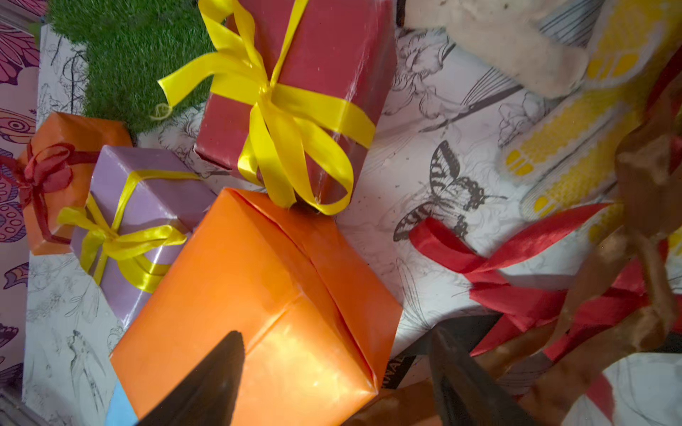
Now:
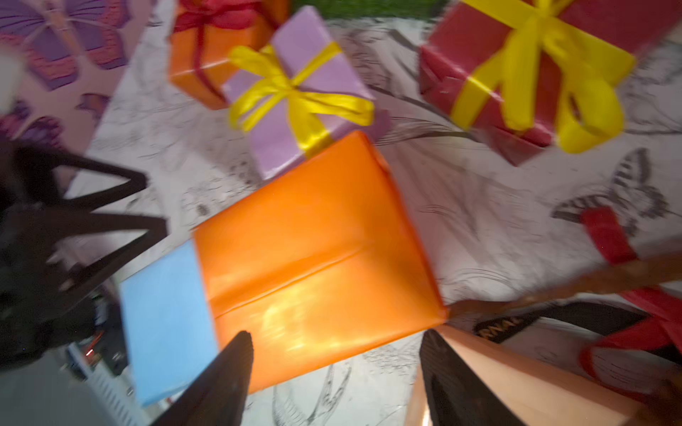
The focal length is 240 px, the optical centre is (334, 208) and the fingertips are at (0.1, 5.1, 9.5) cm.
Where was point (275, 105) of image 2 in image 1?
[110, 252]
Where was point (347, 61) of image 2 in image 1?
[148, 186]
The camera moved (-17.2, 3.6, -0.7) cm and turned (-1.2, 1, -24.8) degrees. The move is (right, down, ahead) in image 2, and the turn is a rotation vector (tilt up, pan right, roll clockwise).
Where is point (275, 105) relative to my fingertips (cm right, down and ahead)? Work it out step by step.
Match in image 1: (110, 252)
Lens distortion: small
Corrected for the turn = (110, 252) rotated by (1.2, -1, 24.8) degrees = (105, 147)
Shift in x = 105 − 275 = -170 px
Pixels from centre = 105 − 334 = -229 px
Depth = (focal length × move right − pixels from centre × move ahead) ÷ shift = (240 × (-17.2) − (-229) × (-0.7)) ÷ (-170) = (-4128 − 160.3) ÷ (-170) = -4288.3 ÷ (-170) = 25.2 cm
Right of the camera ≈ -6.2 cm
Down from the camera ≈ -10.1 cm
Offset = (right, down, depth) − fingertips = (-6.2, -10.1, 25.2) − (0.1, 5.1, 9.5) = (-6.3, -15.2, 15.7) cm
If I closed now, would that point be between the fingertips? no
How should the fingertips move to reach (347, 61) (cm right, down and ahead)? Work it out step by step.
Match in image 1: (148, 186)
Lens distortion: small
Corrected for the turn = (148, 186) rotated by (1.2, -1, 24.8) degrees = (168, 102)
Shift in x = 168 − 347 = -179 px
Pixels from centre = 168 − 334 = -166 px
Depth = (focal length × move right − pixels from centre × move ahead) ÷ shift = (240 × (-17.2) − (-166) × (-0.7)) ÷ (-179) = (-4128 − 116.2) ÷ (-179) = -4244.2 ÷ (-179) = 23.7 cm
Right of the camera ≈ 1.3 cm
Down from the camera ≈ -13.6 cm
Offset = (right, down, depth) − fingertips = (1.3, -13.6, 23.7) − (0.1, 5.1, 9.5) = (1.2, -18.7, 14.2) cm
If I closed now, would that point be between the fingertips? no
